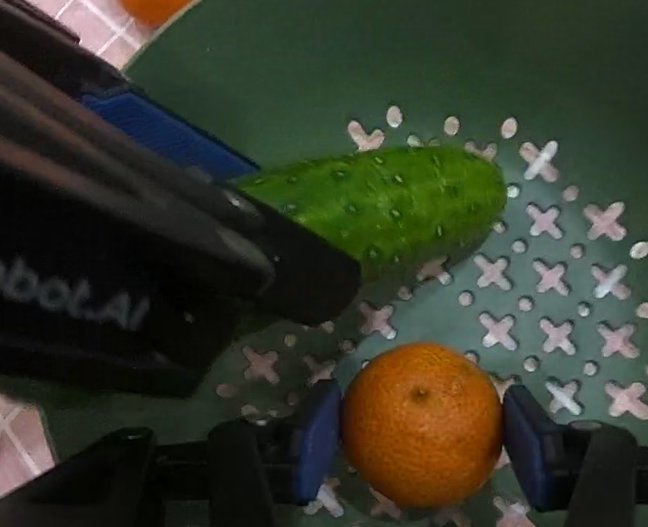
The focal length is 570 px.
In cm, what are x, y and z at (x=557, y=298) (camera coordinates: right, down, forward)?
(7.9, 1.2, 18.4)

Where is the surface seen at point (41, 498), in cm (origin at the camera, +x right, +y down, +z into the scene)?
(-4.2, 3.3, 7.1)

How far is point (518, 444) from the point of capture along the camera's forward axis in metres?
0.113

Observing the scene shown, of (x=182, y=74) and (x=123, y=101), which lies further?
(x=182, y=74)

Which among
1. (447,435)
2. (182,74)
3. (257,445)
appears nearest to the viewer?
(257,445)

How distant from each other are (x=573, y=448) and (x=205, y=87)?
131 mm

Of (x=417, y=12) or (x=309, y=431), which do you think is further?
(x=417, y=12)

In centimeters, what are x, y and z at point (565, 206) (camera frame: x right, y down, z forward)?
(8.4, -2.0, 18.9)

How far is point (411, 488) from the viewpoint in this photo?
0.124 metres

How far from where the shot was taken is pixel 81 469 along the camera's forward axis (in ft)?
0.262

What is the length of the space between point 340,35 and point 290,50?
1.6cm

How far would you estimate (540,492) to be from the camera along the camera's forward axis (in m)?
0.092

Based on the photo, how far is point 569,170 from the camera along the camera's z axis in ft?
0.614

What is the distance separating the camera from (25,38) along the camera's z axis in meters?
0.106

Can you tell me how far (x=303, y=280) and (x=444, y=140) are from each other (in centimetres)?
11.2

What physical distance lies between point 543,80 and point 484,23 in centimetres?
2.8

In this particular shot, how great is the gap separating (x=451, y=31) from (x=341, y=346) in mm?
109

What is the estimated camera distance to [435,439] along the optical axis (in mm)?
122

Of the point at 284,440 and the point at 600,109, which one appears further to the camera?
the point at 600,109

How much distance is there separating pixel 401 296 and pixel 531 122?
0.075 metres

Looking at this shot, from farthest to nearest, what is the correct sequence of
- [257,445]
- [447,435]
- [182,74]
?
[182,74] → [447,435] → [257,445]

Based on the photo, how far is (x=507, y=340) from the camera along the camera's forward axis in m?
0.185

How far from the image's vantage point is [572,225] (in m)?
0.188
